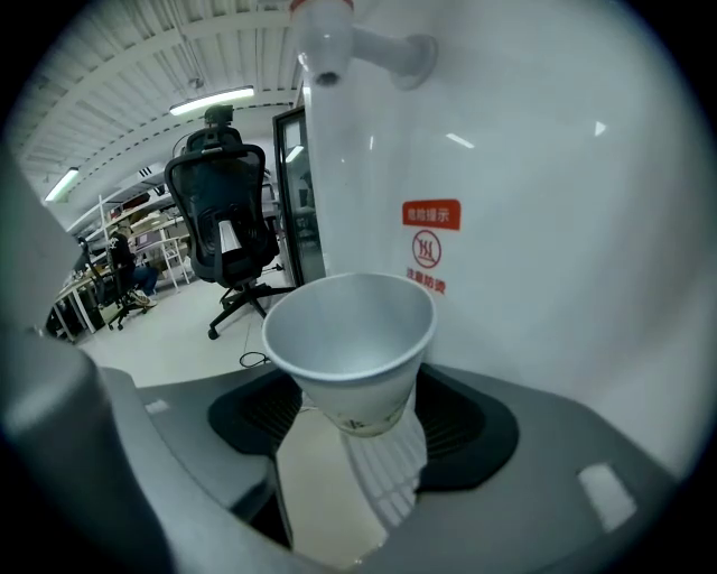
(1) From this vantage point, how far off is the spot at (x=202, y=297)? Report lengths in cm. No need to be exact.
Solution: 132 centimeters
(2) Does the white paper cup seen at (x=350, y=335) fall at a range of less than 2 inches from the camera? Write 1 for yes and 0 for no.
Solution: 0
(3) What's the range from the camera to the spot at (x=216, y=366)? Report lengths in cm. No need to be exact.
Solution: 64 centimeters
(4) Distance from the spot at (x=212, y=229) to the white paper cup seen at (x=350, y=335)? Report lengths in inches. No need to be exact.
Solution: 37 inches
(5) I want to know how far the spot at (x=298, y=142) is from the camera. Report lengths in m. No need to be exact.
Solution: 0.53 meters
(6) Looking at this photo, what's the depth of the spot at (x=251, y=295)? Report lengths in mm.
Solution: 1027 millimeters
